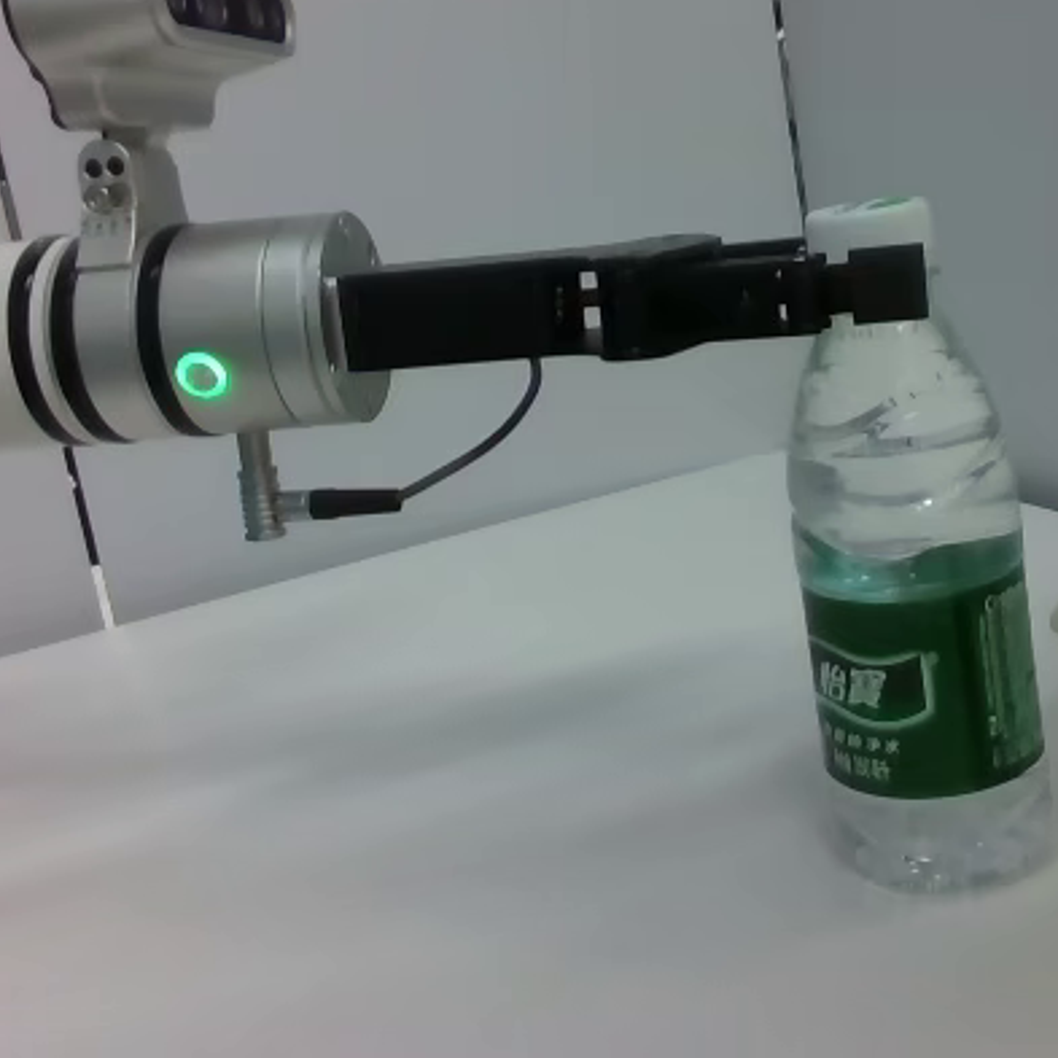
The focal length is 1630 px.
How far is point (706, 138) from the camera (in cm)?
88.1
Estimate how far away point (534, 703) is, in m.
0.60
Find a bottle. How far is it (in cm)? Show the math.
Position in the image: (908, 539)
Opposite edges: (885, 324), (945, 888)
Size in pixels = √((945 - 885)² + (888 - 324)²) = 567 px
Real size ≈ 14.7 cm
Distance from the camera = focal length × real size / size in pixels = 1630 × 14.7 / 567 = 42.3 cm
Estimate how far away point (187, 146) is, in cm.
77.9
